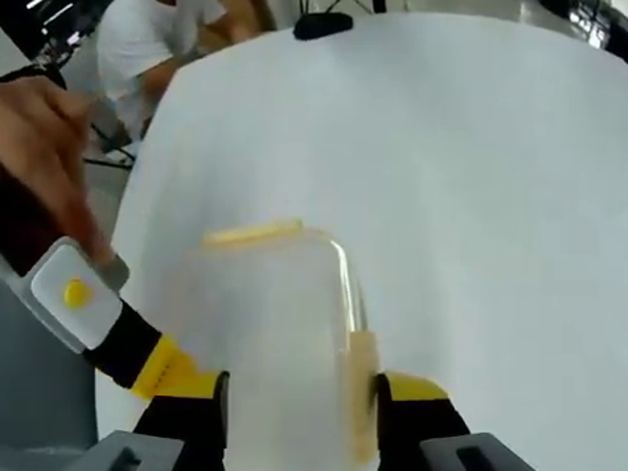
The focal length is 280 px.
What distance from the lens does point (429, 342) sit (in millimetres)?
167

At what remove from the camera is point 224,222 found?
9.63 inches

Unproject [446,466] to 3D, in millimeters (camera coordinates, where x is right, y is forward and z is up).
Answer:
(35, 47, -57)

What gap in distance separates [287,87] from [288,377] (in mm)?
316

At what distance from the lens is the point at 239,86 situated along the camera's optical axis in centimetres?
34.5

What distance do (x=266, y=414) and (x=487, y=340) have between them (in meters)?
0.163

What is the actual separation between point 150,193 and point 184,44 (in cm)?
68.3

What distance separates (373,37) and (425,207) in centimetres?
30.5

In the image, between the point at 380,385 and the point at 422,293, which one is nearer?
the point at 380,385

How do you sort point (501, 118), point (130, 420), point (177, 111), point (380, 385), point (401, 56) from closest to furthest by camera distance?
point (380, 385)
point (130, 420)
point (501, 118)
point (401, 56)
point (177, 111)

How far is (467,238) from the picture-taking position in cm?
19.0

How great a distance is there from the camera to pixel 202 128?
320 millimetres

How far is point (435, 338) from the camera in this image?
0.547 ft

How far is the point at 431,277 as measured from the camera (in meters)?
0.185

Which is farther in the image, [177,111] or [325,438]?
[177,111]

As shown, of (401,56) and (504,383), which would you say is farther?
(401,56)

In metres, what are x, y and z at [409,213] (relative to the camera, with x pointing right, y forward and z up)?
(0.074, 0.209, 0.017)

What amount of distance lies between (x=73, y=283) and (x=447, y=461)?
11.6 centimetres

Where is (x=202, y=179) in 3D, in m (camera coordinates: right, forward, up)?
(-0.117, 0.277, 0.061)

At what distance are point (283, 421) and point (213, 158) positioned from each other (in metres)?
0.265

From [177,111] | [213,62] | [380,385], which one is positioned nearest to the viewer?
[380,385]

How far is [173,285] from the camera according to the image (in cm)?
22.9

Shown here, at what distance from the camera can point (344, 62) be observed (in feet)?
1.041
